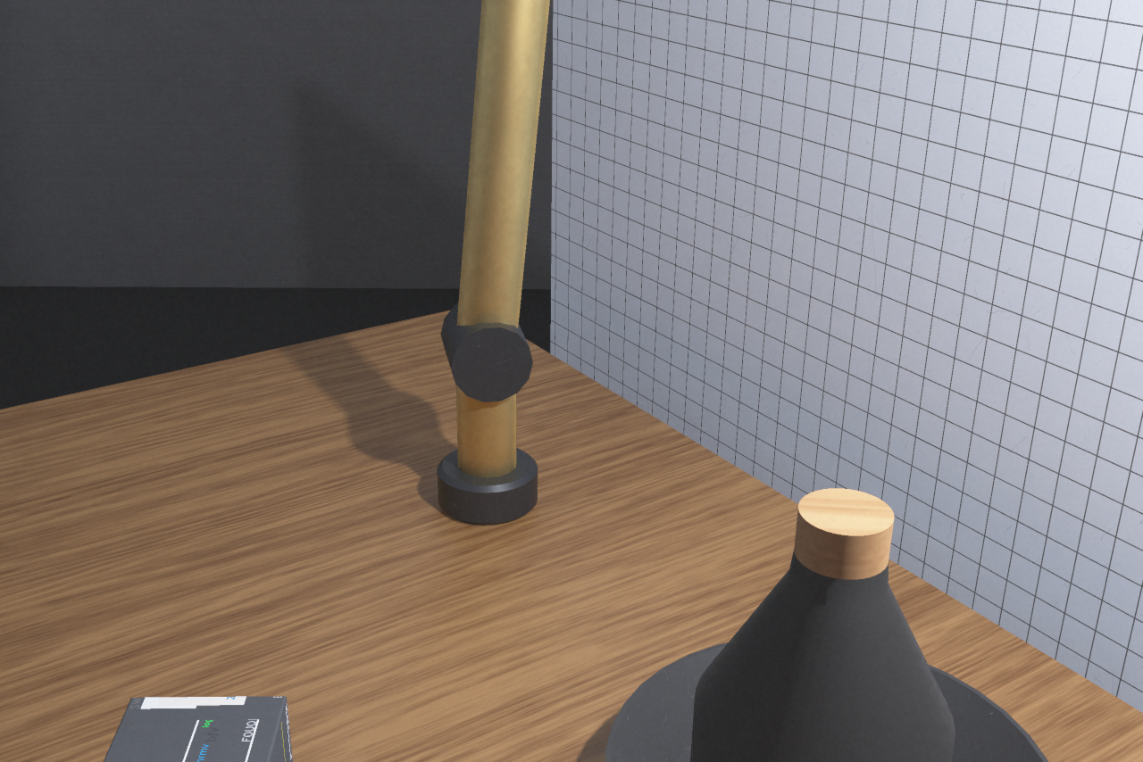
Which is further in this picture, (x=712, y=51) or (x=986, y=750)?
(x=712, y=51)

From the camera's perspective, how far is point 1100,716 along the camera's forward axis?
80.3 cm

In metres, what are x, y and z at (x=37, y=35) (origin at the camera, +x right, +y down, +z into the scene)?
(-1.543, -0.999, 3.734)

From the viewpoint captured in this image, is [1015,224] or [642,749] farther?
[1015,224]

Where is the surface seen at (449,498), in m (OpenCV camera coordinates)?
(-0.094, 0.091, 1.002)

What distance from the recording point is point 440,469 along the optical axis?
1.01 metres

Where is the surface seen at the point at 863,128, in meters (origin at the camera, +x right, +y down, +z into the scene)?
(0.236, -0.204, 1.044)

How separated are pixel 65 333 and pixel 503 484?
3.06 metres

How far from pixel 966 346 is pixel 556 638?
399mm

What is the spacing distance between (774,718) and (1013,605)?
68.1 cm

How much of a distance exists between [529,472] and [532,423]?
16.1 cm

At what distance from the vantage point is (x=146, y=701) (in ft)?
1.71

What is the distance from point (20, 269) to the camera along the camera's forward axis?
402.6 centimetres

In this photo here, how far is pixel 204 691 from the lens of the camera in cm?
81.3

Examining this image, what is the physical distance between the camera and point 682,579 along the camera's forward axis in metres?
0.94

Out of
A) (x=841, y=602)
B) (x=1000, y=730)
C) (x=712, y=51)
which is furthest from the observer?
(x=712, y=51)

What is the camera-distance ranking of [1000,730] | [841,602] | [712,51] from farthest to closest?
1. [712,51]
2. [1000,730]
3. [841,602]

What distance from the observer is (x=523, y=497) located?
1.00 m

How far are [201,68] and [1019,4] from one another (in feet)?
10.72

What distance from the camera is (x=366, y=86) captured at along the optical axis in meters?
3.81

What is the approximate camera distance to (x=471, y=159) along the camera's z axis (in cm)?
91.6

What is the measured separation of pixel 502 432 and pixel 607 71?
1.610 ft

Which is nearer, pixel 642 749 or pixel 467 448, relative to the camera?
pixel 642 749
